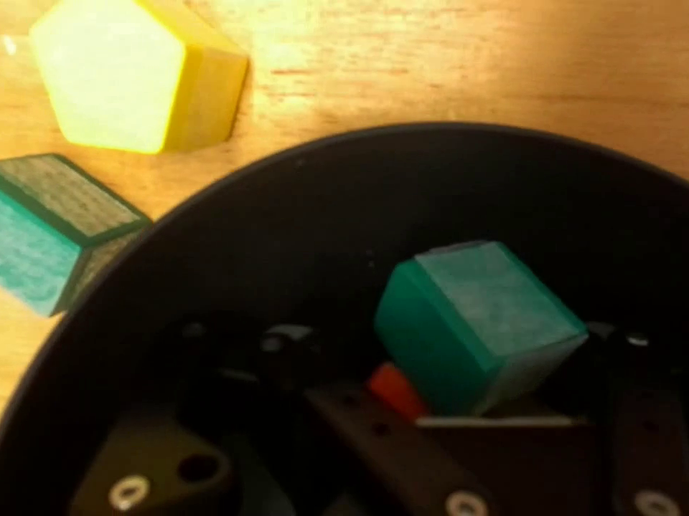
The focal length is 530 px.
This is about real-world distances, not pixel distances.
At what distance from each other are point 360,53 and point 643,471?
120 millimetres

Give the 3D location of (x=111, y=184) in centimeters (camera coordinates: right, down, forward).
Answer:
(-7.8, -2.5, 17.5)

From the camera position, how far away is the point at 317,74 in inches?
5.98

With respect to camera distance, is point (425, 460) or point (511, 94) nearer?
point (425, 460)

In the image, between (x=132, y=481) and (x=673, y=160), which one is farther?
(x=673, y=160)

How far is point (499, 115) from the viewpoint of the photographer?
0.478 ft

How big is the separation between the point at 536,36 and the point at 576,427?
0.101 meters

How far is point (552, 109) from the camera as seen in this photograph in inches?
5.62

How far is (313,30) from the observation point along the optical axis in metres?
0.149

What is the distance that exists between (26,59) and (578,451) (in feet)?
0.618

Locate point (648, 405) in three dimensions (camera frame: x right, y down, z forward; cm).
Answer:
(5.3, 2.6, 9.2)

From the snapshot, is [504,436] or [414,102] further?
[414,102]

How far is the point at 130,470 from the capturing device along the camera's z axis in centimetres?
8.1

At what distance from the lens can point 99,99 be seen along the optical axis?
12.3 cm

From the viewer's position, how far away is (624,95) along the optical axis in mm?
138

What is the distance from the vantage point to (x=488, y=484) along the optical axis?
71 millimetres

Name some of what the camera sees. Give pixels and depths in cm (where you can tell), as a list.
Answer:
- red cube (397,390)
- green cube (481,323): 11.2 cm

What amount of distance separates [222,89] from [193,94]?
0.62 inches
